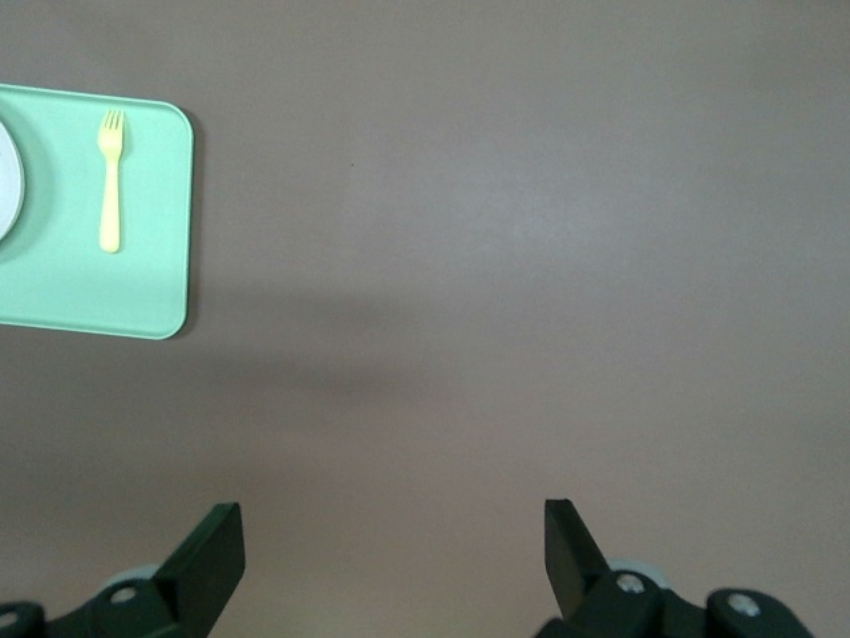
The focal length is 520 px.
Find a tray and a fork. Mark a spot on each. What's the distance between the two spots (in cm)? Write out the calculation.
Tray: pixel (60, 282), depth ~ 59.4 cm
Fork: pixel (110, 136), depth ~ 56.5 cm
Gap across the image ~ 17.8 cm
Depth gap = 59.4 - 56.5 = 2.9 cm
Straight-line distance = sqrt(gap across the image**2 + depth gap**2) = sqrt(17.8**2 + 2.9**2) = 18.0 cm
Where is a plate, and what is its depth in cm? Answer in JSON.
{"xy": [9, 160], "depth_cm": 56.5}
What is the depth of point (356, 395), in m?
0.613
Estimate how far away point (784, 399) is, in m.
0.607
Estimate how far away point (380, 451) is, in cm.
62.3
